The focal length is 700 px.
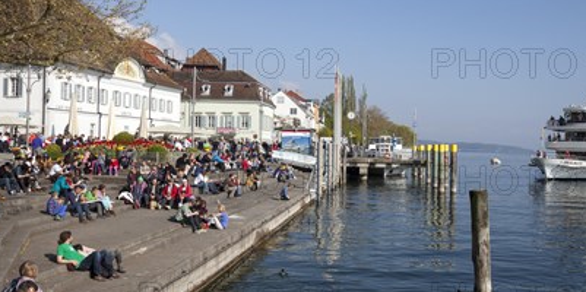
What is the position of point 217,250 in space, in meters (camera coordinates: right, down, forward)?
(-1.92, 2.64, 17.61)

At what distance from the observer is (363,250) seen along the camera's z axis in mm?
24112

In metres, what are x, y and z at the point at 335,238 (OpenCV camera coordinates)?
(1.61, 3.53, 26.57)

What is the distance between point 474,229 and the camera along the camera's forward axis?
16.3 meters

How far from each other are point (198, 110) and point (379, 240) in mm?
48742

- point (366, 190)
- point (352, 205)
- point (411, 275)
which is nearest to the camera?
point (411, 275)

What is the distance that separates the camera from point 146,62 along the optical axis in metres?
60.8

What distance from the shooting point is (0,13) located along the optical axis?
13.2 metres

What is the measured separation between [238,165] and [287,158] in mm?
13104

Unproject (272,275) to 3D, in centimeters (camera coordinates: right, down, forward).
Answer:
(-57, 356, 1922)

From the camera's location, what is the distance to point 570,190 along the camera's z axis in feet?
194

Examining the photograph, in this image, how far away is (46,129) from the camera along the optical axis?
41058mm

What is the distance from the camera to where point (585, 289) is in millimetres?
18852

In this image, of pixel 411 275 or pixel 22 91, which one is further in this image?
pixel 22 91

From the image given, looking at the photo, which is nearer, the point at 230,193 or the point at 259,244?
the point at 259,244

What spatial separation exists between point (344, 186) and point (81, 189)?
36641mm

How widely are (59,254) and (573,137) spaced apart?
6668 cm

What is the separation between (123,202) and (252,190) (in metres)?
11.5

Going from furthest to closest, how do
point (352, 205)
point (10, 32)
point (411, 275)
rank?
1. point (352, 205)
2. point (411, 275)
3. point (10, 32)

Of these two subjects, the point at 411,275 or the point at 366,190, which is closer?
the point at 411,275

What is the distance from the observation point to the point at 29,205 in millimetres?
18047

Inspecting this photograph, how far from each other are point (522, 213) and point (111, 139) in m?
22.7

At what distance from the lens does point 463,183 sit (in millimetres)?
70899
